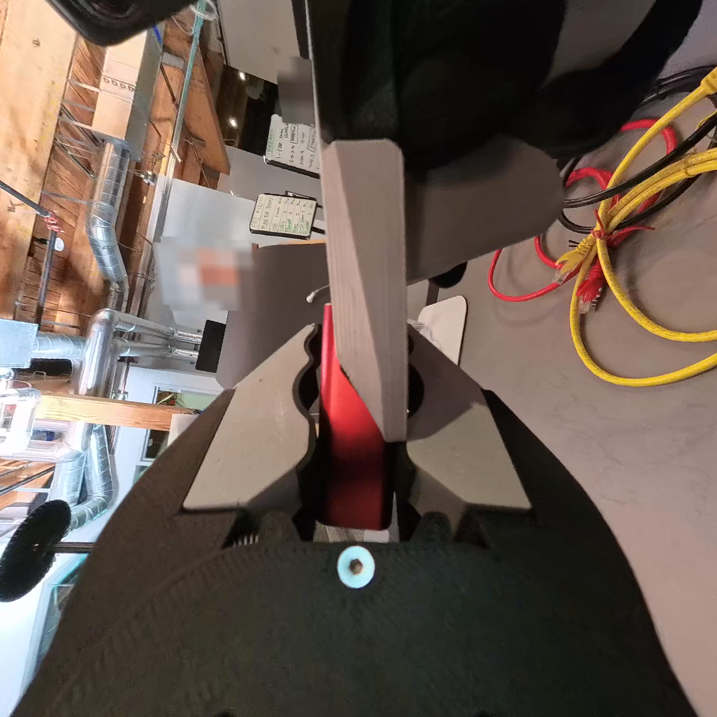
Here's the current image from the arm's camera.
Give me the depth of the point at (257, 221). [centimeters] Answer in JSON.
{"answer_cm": 158.2}

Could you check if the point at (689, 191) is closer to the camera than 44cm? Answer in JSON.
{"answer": true}

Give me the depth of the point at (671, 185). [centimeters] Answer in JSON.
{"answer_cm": 21.8}

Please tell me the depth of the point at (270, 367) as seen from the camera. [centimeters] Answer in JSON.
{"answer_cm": 10.2}

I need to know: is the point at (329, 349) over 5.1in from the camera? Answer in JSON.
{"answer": false}

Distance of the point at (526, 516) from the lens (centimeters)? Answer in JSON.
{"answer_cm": 6.0}

